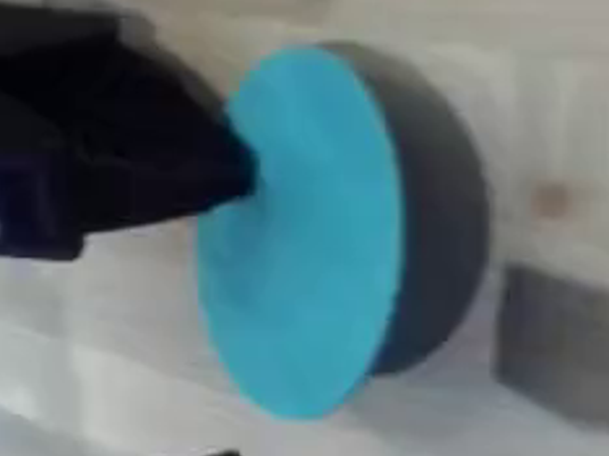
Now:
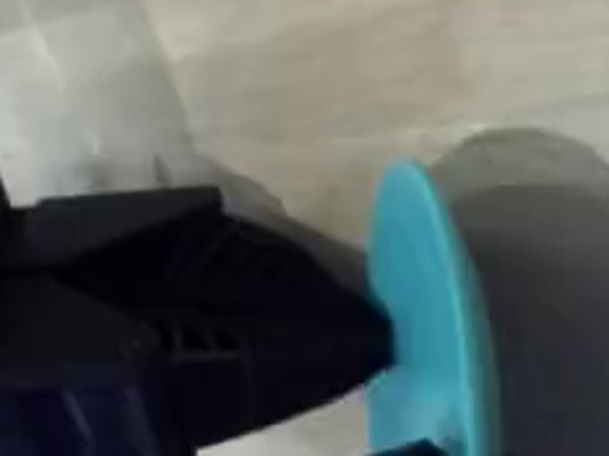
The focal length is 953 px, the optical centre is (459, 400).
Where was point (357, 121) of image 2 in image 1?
[236, 5]
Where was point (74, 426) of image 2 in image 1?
out of view
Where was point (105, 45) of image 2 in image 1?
out of view
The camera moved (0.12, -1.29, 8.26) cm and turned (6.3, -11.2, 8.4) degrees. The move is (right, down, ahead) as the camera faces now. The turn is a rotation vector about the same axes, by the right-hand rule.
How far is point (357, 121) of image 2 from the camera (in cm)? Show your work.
Match in image 1: (236, 5)
Lens distortion: small
Without the rotation = (236, 5) rotated by (-6.3, 11.2, -8.4) degrees = (386, 153)
Shift in y = 153 - 121 = 32 px
Pixels from centre = 153 - 400 = -247 px
Depth = (focal length × move down - pixels from centre × move ahead) / shift = (953 × (-1.29) - (-247) × 8.26) / 32 = (-1229.37 - (-2040.22)) / 32 = 810.85 / 32 = 25.3 cm
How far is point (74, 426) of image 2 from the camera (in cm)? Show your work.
Match in image 1: out of view, so can't triangulate
Depth by eye ≈ 20.9 cm
